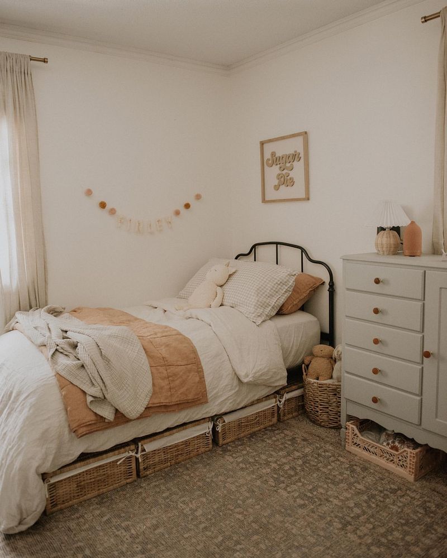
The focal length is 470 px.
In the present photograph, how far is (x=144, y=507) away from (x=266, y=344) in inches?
47.0

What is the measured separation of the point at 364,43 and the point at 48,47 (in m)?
2.12

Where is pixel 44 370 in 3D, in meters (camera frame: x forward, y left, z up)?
(2.30, 0.87, -0.45)

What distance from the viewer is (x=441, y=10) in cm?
254

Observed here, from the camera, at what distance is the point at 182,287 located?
4102 mm

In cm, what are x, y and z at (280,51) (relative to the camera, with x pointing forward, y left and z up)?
(360, -44, 174)

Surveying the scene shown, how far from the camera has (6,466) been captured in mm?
2061

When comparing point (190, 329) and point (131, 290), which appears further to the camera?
point (131, 290)

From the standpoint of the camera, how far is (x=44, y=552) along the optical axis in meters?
1.97

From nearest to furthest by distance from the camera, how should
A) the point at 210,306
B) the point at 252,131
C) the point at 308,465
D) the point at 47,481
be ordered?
the point at 47,481 < the point at 308,465 < the point at 210,306 < the point at 252,131

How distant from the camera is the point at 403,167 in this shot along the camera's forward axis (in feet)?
9.48

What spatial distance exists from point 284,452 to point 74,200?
88.9 inches

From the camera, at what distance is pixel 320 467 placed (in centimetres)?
254

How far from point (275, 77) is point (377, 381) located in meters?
2.45

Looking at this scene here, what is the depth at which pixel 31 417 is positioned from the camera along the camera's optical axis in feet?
6.94

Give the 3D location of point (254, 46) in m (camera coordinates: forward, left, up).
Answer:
(3.61, -0.24, 1.78)

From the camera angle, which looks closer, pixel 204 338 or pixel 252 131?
pixel 204 338

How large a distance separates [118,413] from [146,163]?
2158mm

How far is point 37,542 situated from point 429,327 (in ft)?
6.69

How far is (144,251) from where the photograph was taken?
384 centimetres

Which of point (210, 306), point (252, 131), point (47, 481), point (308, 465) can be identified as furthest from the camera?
point (252, 131)

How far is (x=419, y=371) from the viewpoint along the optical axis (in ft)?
7.77
